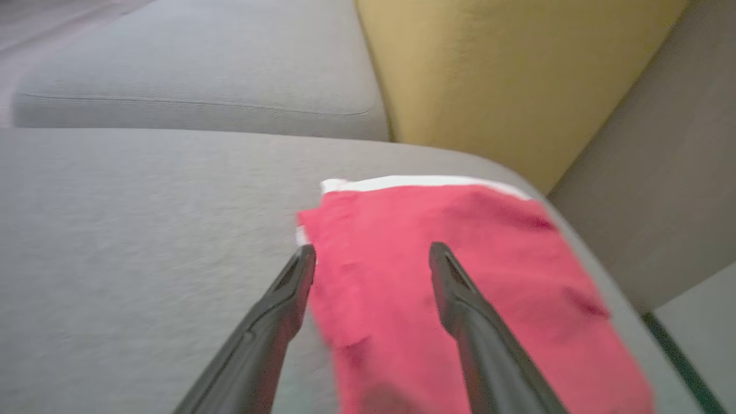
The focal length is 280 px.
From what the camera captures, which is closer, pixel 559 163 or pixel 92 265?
pixel 92 265

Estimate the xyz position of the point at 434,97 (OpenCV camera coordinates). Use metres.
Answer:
(0.098, -0.195, 0.416)

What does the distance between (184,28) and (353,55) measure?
1.059 feet

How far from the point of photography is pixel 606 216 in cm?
46.5

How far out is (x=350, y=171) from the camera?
0.265 metres

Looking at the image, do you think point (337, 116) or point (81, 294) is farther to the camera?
point (337, 116)

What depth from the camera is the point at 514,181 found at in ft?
1.022

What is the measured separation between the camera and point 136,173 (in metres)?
0.215

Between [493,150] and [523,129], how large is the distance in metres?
0.049

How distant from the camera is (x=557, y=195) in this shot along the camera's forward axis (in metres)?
0.532

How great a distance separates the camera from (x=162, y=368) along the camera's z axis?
125 mm

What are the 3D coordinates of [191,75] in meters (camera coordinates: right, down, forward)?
(-0.258, -0.226, 0.406)

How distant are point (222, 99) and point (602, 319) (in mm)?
487

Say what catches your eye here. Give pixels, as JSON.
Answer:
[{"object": "garment", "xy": [403, 241]}]

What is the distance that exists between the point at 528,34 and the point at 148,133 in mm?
425

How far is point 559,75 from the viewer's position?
35.7 centimetres

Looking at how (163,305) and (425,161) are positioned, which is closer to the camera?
(163,305)

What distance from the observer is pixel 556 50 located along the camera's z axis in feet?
1.099
